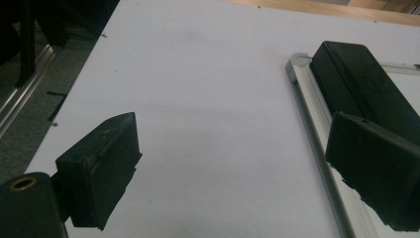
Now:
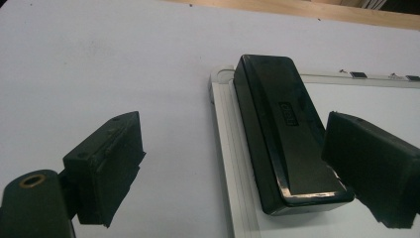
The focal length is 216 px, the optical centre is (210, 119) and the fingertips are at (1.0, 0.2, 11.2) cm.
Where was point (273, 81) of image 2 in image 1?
[353, 61]
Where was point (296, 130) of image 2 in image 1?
[381, 97]
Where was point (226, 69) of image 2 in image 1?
[302, 56]
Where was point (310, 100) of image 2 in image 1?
[389, 78]
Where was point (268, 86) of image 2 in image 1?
[350, 65]
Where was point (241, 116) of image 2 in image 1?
[321, 91]
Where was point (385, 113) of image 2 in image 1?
out of view
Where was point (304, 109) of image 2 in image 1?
[384, 83]
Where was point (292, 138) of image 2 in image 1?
[379, 102]
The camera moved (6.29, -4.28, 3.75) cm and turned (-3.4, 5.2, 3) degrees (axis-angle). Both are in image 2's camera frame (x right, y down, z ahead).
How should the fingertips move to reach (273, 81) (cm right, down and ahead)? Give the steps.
Match in image 1: (353, 61)
Lens distortion: small
With the camera's turn undone = (353, 61) rotated by (3.4, -5.2, -3) degrees = (325, 44)
Parallax in x = 325 - 273 = 52 px
Pixels from centre = 325 - 210 = 115 px
Depth = (focal length · move right - pixels from centre · move ahead) / parallax = (216 · 6.29 - 115 · 3.75) / 52 = (1358.64 - 431.25) / 52 = 927.39 / 52 = 17.8 cm
Right of the camera = (x - centre x) · depth / focal length = (273 - 210) · 17.8 / 216 = 5.2 cm
Down from the camera = (y - centre y) · depth / focal length = (81 - 119) · 17.8 / 216 = -3.1 cm
From the fingertips = (right, down, depth) - fingertips = (5.2, -3.1, 17.8) - (1.0, 0.2, 11.2) = (4.2, -3.3, 6.6) cm
Between the fingers? no
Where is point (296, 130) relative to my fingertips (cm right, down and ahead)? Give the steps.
Match in image 1: (381, 97)
Lens distortion: small
With the camera's turn undone = (381, 97) rotated by (3.4, -5.2, -3) degrees = (351, 78)
Parallax in x = 351 - 296 = 55 px
Pixels from centre = 351 - 210 = 141 px
Depth = (focal length · move right - pixels from centre · move ahead) / parallax = (216 · 6.29 - 141 · 3.75) / 55 = (1358.64 - 528.75) / 55 = 829.89 / 55 = 15.1 cm
Right of the camera = (x - centre x) · depth / focal length = (296 - 210) · 15.1 / 216 = 6.0 cm
Down from the camera = (y - centre y) · depth / focal length = (130 - 119) · 15.1 / 216 = 0.8 cm
From the fingertips = (right, down, depth) - fingertips = (6.0, 0.8, 15.1) - (1.0, 0.2, 11.2) = (5.0, 0.6, 3.9) cm
Between the fingers? no
